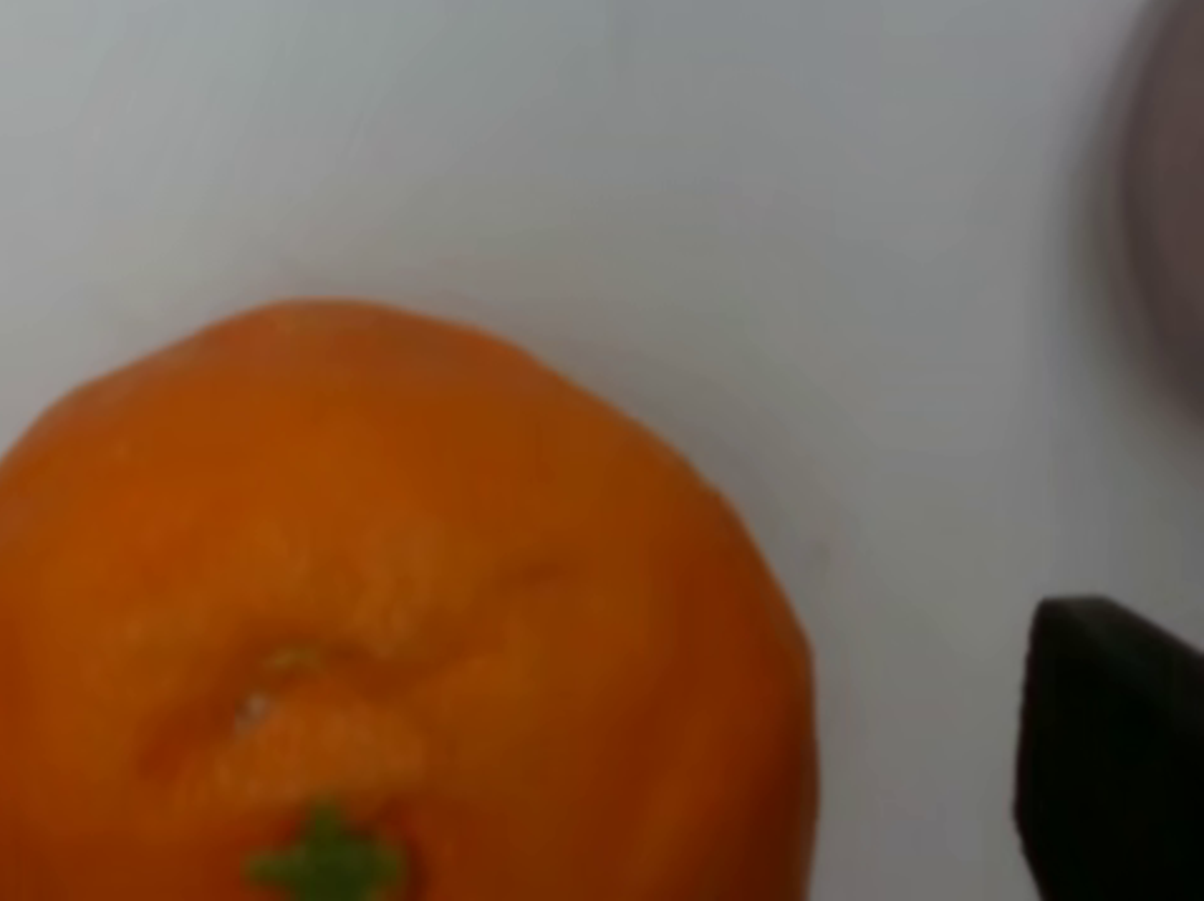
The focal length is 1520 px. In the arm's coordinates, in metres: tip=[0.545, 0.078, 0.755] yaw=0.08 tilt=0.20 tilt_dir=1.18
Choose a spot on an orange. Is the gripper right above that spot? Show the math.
Orange: at (349, 601)
Spot straight below the gripper: (452, 696)
Offset right in the picture ~ -0.009 m
Offset up in the picture ~ 0.017 m
Picture right, in the arm's axes = (cos(yaw), sin(yaw)) = (cos(0.08), sin(0.08)) = (0.997, 0.080)
Picture up, in the arm's axes = (-sin(yaw), cos(yaw)) = (-0.080, 0.997)
Move = offset right * picture right + offset up * picture up = -0.009 * (0.997, 0.080) + 0.017 * (-0.080, 0.997) = (-0.010, 0.016) m
New position = tip + move = (0.545, 0.078) + (-0.010, 0.016) = (0.535, 0.094) m
Distance to move = sqrt((-0.010)**2 + 0.016**2) = 0.019 m
Lined up (within 0.02 m)? 0.019 < 0.02, so yes
